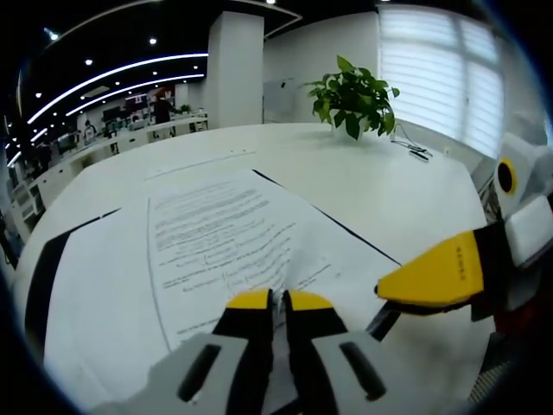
closer to camera: the printed page at [225, 234] or the point at [280, 106]? Answer in a sentence.
The printed page at [225, 234] sits closer.
Please give distance of the printed page at [225, 234] from the point at [390, 82]. Tell me briefly.
Looks like 250.2 cm.
checking depth order, the point at [190, 86] or the point at [145, 329] nearer the camera? Answer in a sentence.
I'd say the point at [145, 329].
Find out if the point at [390, 82] is farther than 64 cm from the camera
True or false?
true
Give me the direct distance from the point at [136, 227] to the point at [175, 235]. Tell me briefly.
Somewhere around 6.8 cm.
Need the farther of the point at [136, 227] and the point at [398, 264] from the camera. Tell me briefly.
The point at [136, 227], I'd say.
Based on this photo, what's the distance between the point at [398, 264] and the point at [280, 106]? Answer in a sentence.
My estimate is 339.4 cm.
